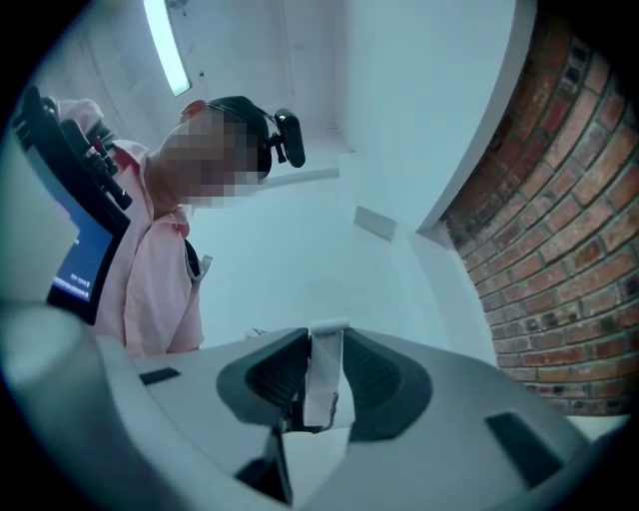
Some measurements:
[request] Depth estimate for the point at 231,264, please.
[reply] 74.0 cm
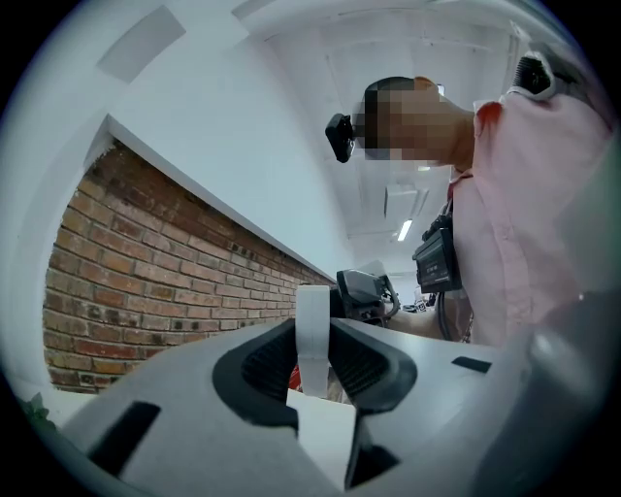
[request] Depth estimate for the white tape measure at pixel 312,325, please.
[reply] 9.9 cm
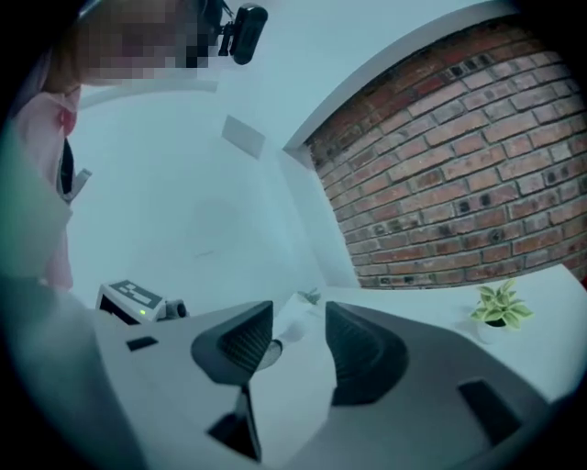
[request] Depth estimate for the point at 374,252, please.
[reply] 55.2 cm
